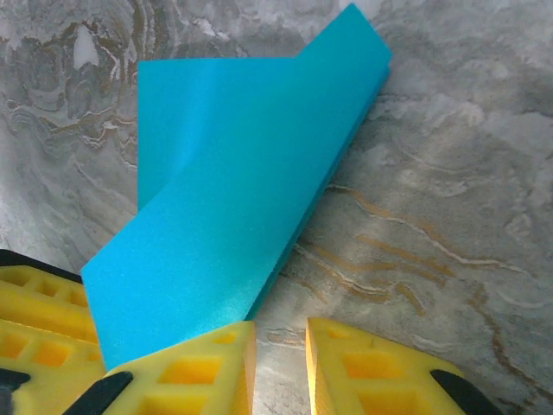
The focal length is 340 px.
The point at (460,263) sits 71 mm from the camera.
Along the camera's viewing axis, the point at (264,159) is 83 mm out.
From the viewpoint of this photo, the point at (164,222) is 97 mm away.
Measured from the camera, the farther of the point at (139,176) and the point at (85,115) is the point at (85,115).
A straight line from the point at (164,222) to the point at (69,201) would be 109 mm long.
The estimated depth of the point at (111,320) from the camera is 105 mm.
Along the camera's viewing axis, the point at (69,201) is 174 mm out.
